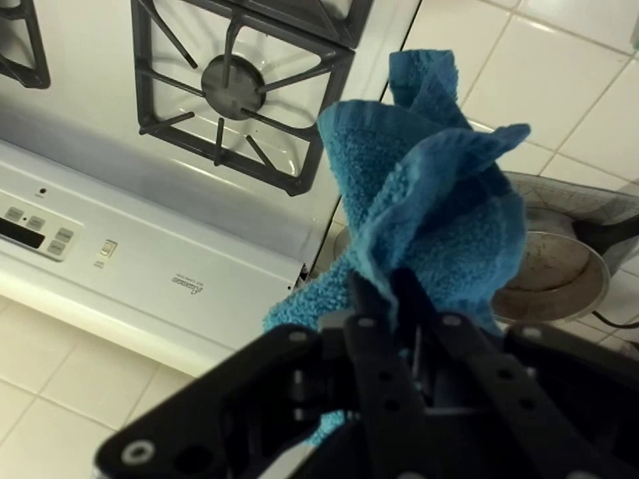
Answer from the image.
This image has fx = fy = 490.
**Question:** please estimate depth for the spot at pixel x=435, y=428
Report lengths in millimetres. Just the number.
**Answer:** 91

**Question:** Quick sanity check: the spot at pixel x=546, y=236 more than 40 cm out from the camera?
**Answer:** Yes

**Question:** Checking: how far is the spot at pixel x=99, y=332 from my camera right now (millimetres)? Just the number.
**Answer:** 597

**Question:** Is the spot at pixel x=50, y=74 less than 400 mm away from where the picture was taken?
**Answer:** No

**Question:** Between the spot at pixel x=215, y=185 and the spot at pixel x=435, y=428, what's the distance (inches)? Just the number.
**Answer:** 26.7

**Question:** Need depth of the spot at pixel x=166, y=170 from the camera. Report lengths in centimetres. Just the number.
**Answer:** 73.5

